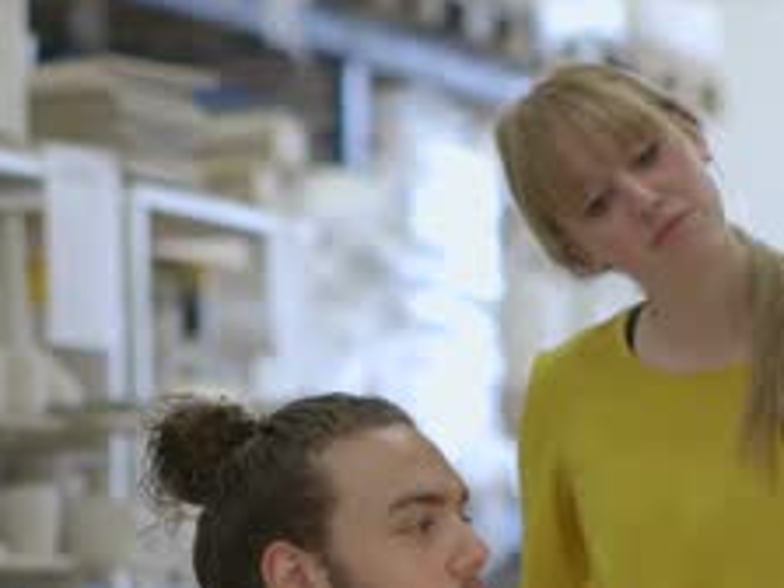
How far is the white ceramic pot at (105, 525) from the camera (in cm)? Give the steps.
Opposite edges: (101, 492), (101, 569)
Real size ≈ 13.0 cm
Apparent size = 569 − 492 = 77 px
Focal length ≈ 2950 px
Depth = focal length × real size / apparent size = 2950 × 13.0 / 77 = 498.1 cm
